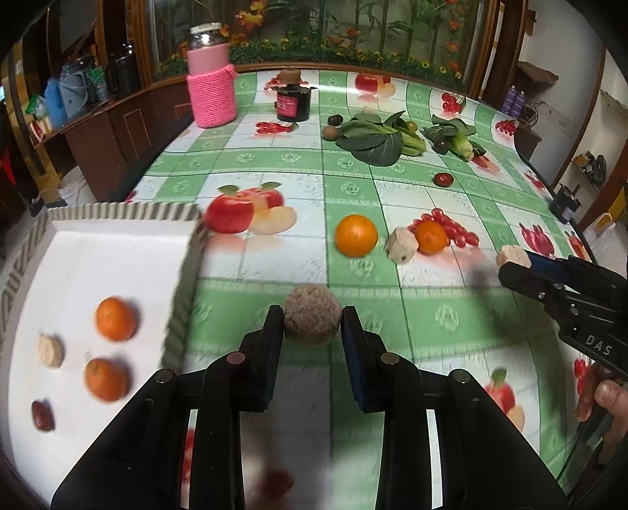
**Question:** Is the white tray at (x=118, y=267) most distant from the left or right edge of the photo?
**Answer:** Right

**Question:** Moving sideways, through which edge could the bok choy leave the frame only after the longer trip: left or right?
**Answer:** Left

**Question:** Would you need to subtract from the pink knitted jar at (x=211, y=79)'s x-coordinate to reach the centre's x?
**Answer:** No

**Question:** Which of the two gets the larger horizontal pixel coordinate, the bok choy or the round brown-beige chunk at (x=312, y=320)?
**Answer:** The bok choy

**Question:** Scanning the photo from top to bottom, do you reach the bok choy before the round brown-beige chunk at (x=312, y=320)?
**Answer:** Yes

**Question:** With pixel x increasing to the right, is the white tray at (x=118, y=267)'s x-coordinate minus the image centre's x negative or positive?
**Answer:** Negative

